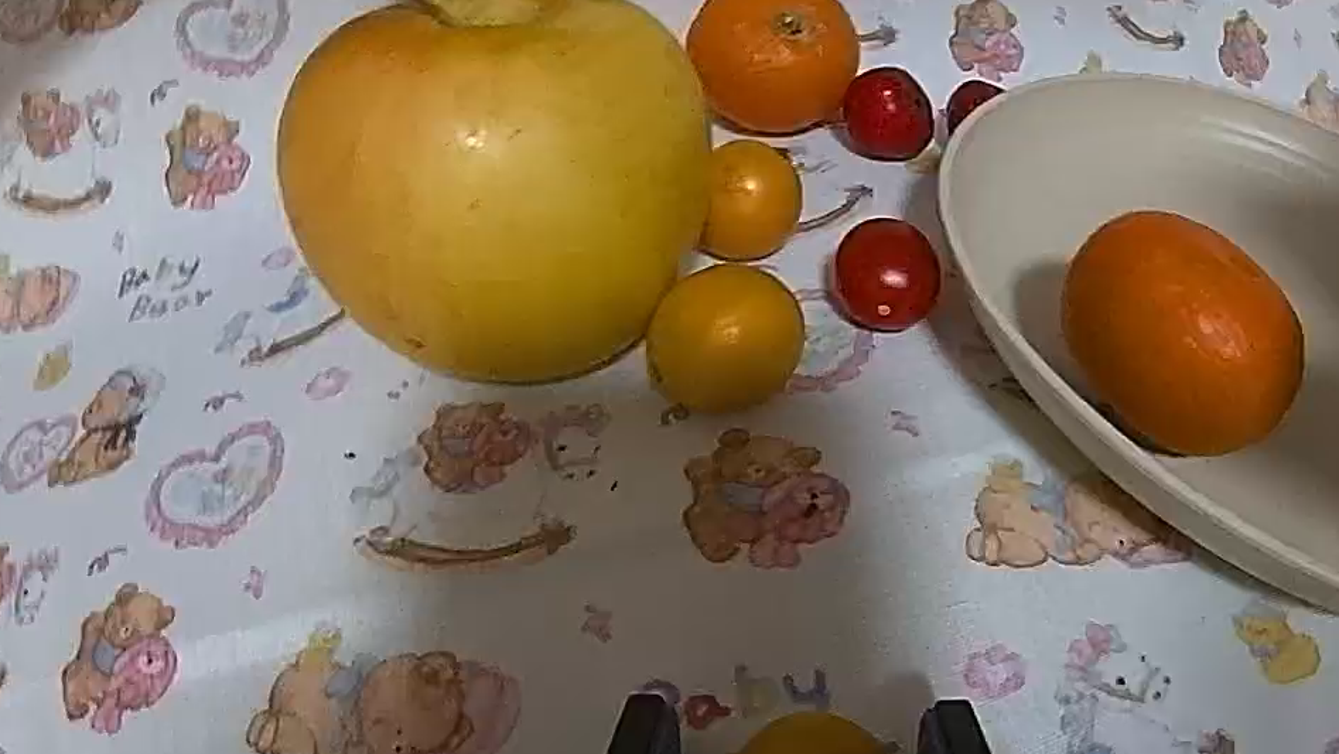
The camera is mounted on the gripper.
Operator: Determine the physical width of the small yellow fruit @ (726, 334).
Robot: My estimate is 1.2 inches.
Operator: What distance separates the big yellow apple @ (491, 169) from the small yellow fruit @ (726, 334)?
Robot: roughly 2.1 inches
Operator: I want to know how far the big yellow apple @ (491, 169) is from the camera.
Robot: Approximately 5.2 inches.
